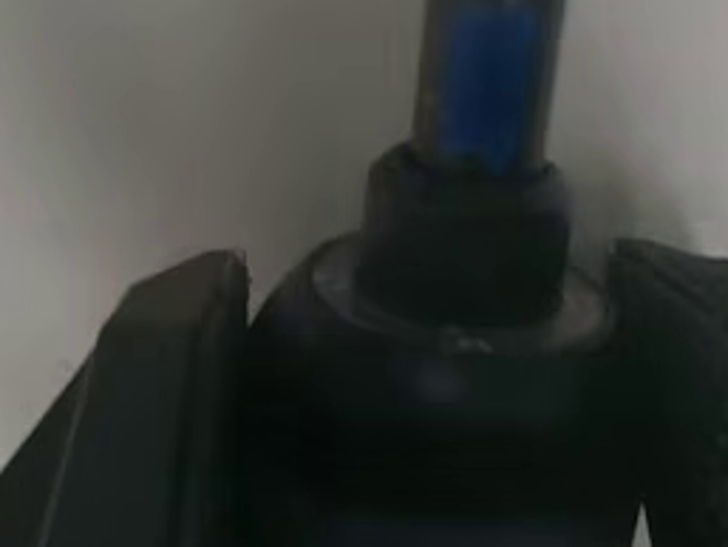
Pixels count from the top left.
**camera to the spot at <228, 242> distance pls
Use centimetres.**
Estimated at 9.8 centimetres.

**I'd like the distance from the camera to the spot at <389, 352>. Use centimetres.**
Around 8.2 centimetres.

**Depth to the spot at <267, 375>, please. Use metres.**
It's 0.089 metres away.

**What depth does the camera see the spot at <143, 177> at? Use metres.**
That's 0.097 metres.

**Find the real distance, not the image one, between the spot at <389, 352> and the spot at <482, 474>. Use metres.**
They're about 0.011 metres apart.

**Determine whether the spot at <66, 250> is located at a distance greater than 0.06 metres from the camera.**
Yes.

